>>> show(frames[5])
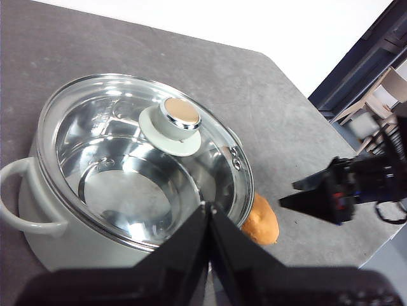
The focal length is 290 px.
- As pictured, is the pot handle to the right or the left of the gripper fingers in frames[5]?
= left
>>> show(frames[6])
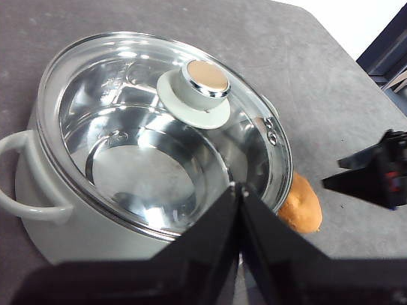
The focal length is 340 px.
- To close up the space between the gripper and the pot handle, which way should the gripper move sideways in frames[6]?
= left
